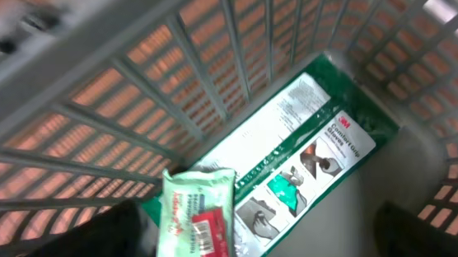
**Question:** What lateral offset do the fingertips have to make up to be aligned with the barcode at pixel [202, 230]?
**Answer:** left: 2.2 in

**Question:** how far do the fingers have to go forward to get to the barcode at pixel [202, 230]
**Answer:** approximately 5.1 in

